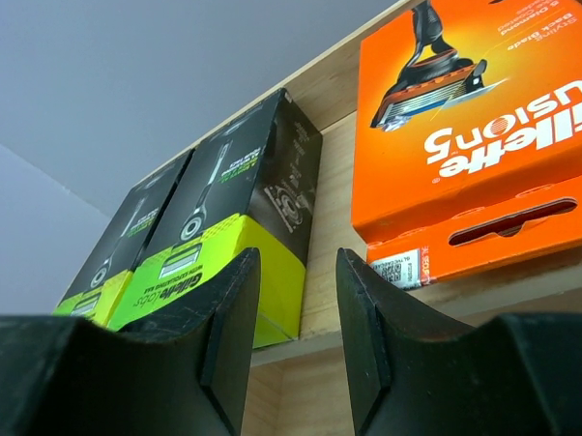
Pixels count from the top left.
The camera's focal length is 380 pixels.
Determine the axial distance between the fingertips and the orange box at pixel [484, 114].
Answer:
About 0.030 metres
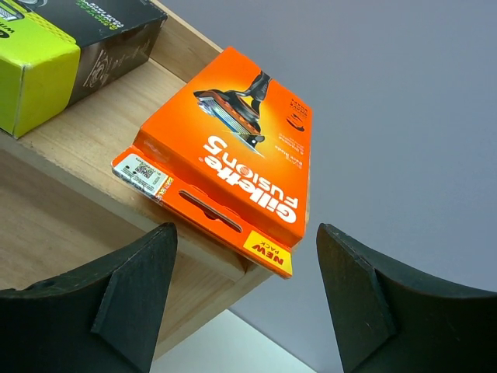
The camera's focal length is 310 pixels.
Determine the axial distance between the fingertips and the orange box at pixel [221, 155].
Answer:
About 0.039 metres
